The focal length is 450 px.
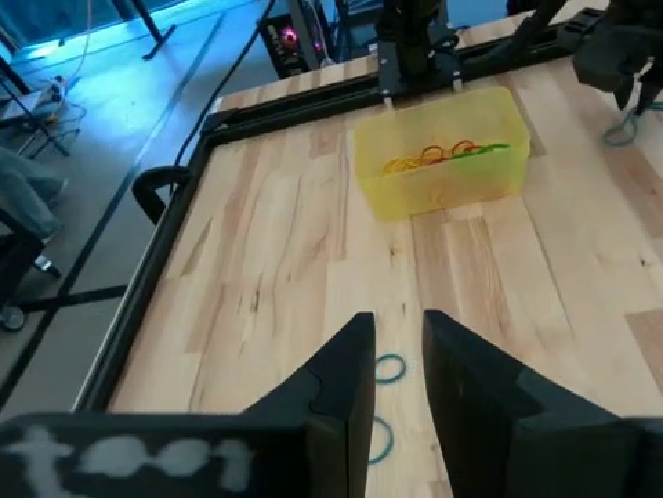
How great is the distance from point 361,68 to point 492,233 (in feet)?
1.606

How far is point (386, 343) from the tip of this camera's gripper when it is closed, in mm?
309

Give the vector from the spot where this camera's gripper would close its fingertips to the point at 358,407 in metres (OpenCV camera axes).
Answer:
(-0.013, 0.003, -0.043)

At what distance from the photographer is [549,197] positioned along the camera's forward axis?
1.524 ft

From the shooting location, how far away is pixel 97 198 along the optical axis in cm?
265.6

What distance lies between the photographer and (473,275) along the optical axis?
427 mm

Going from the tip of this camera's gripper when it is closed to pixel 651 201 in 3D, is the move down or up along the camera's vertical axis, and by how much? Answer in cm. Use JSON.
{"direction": "up", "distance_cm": 6.7}

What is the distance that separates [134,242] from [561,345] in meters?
2.178

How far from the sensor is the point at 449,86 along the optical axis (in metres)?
0.673

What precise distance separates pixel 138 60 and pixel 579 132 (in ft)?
15.096

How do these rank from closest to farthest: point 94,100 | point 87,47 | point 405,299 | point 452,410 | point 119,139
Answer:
1. point 452,410
2. point 405,299
3. point 119,139
4. point 94,100
5. point 87,47

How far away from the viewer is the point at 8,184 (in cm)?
209.1

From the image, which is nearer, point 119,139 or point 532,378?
point 532,378

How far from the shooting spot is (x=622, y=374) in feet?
1.051

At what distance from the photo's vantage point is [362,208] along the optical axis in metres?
0.550

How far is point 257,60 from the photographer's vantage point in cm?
323.8

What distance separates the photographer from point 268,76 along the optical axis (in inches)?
116.85

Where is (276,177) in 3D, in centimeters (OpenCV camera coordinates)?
(-7.8, -10.3, 65.8)

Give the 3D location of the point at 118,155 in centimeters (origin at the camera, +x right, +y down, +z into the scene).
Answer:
(-137.3, -60.2, 298.1)

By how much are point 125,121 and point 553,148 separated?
342.0cm

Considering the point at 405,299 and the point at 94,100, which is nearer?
the point at 405,299

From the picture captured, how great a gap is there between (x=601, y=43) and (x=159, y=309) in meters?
0.554

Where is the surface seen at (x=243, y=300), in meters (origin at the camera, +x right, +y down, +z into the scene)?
(-0.096, 0.058, 0.505)

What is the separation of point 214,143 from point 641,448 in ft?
2.633

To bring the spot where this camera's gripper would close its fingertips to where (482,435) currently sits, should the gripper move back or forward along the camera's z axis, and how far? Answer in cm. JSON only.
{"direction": "back", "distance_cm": 4.1}

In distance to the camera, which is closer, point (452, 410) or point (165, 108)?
point (452, 410)

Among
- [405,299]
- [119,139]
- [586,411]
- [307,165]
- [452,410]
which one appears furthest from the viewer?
[119,139]
